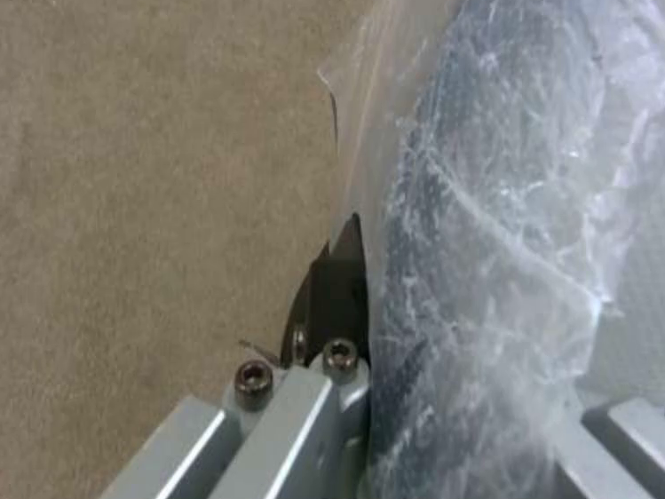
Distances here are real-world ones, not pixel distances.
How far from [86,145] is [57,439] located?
0.741 ft

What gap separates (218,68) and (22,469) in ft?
1.190

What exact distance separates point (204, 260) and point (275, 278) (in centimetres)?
7.3

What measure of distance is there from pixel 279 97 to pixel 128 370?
28.3cm

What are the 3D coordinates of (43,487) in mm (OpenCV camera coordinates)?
(-236, 146, 350)

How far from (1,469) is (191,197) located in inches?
9.45

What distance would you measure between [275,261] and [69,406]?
0.684ft

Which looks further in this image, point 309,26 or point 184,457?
point 309,26

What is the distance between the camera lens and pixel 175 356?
40.1 centimetres

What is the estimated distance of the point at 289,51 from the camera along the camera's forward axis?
0.549 metres

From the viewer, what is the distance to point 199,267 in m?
0.434

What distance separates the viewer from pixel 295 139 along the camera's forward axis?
50.5 cm

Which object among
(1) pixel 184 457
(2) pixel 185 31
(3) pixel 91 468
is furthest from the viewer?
(2) pixel 185 31

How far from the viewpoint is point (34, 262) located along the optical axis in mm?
407

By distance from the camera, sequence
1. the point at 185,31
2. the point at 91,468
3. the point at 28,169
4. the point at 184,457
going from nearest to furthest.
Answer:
1. the point at 184,457
2. the point at 91,468
3. the point at 28,169
4. the point at 185,31

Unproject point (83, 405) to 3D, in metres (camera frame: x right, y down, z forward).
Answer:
(-0.216, 0.102, 0.374)

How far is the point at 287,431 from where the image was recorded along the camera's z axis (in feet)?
0.256

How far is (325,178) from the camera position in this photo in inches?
19.46

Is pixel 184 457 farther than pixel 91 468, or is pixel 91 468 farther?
pixel 91 468

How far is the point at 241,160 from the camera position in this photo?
1.586 ft

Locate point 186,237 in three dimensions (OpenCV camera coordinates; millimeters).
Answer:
(-148, -9, 442)

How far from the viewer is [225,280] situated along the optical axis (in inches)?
17.09

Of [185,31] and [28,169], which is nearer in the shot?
[28,169]
